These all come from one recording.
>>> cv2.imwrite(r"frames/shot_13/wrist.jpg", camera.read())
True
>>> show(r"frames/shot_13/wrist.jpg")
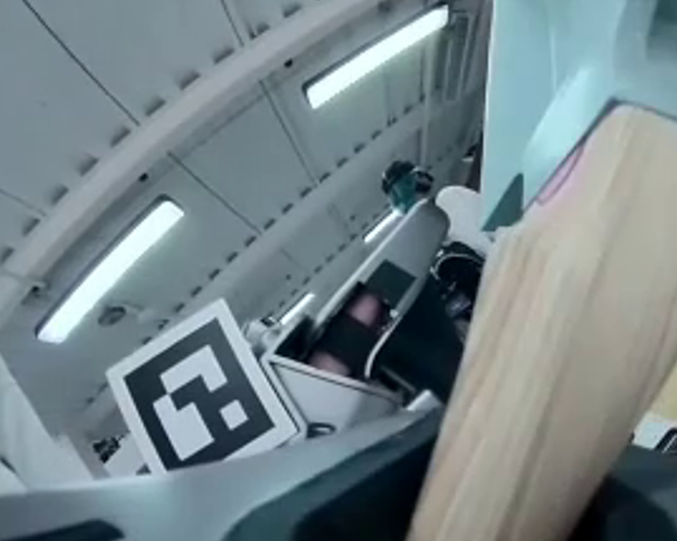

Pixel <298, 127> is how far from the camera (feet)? 10.2
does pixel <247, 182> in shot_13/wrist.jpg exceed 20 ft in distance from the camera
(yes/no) no
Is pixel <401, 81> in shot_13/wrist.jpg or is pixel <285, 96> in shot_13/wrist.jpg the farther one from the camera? pixel <401, 81> in shot_13/wrist.jpg
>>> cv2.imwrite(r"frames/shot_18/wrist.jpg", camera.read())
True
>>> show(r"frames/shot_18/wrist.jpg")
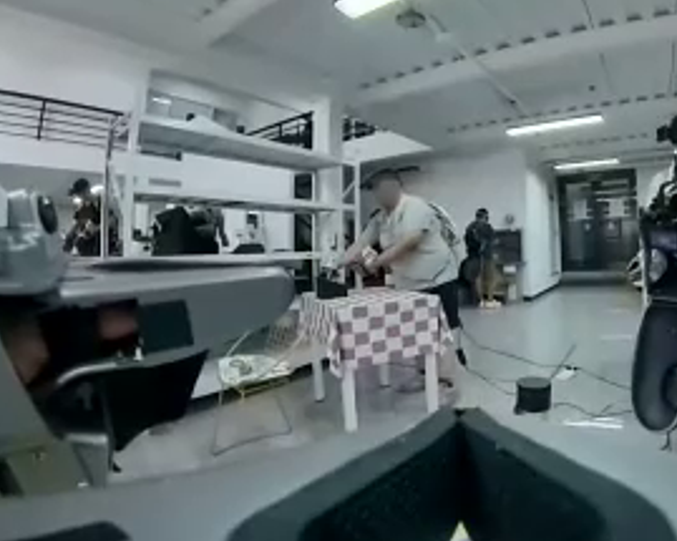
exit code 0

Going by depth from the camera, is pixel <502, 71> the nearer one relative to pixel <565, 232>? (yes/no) yes
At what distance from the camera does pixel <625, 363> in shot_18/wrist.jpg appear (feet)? 8.2
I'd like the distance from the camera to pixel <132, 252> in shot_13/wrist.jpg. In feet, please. 7.6
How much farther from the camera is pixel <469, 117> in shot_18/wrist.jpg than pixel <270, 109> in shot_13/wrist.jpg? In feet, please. 7.1
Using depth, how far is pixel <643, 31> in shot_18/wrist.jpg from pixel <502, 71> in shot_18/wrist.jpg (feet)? 5.0
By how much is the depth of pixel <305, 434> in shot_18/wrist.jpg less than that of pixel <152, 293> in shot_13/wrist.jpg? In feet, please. 4.0
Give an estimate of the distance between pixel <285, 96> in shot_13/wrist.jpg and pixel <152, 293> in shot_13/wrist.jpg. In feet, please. 6.9
